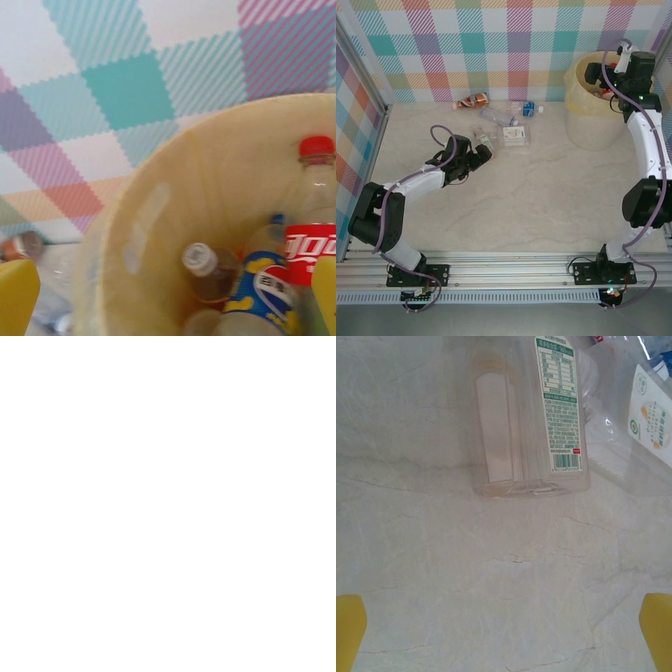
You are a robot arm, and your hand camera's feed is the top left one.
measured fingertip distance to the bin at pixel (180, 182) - 17.4 centimeters
